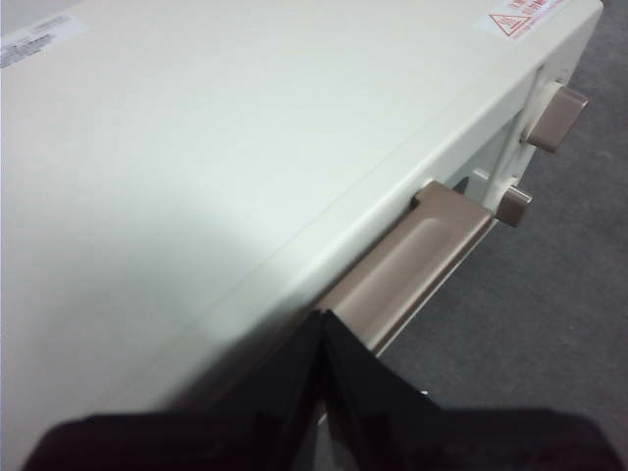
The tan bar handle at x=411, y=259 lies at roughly 152 mm from the camera.
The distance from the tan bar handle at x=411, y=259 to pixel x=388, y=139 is 47 mm.
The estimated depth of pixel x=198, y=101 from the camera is 181 mm.
